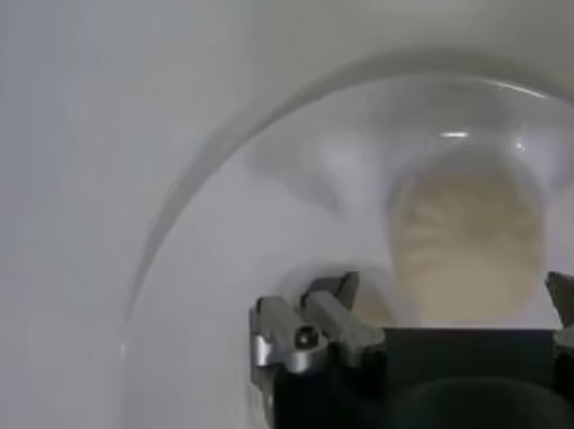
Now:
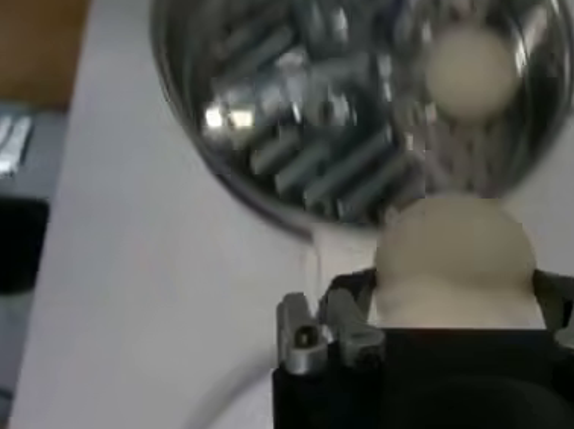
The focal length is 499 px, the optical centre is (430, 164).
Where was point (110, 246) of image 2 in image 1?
out of view
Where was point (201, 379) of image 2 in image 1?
[192, 75]
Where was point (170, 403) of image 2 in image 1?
[145, 111]
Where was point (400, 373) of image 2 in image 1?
on the gripper
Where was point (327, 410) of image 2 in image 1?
on the gripper
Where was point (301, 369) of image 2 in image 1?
on the gripper
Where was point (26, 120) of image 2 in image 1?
out of view
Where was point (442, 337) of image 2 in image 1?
on the gripper
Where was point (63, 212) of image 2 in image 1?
out of view
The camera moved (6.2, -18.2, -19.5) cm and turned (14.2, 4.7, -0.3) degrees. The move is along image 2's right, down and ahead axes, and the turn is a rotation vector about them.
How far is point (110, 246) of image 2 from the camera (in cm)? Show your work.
In image 1: out of view, so can't triangulate
Depth ≈ 47.5 cm
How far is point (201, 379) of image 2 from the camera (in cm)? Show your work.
In image 1: (192, 75)
Lens distortion: small
With the camera's turn undone = (192, 75) rotated by (-14.2, -4.7, 0.3) degrees = (143, 197)
Disparity in y = 197 - 379 = -182 px
Pixels from centre = 197 - 164 = 33 px
Depth = (focal length * move down - pixels from centre * move ahead) / disparity = (499 * (-18.2) - 33 * (-19.5)) / (-182) = (-9081.8 - (-643.5)) / (-182) = -8438.3 / (-182) = 46.4 cm
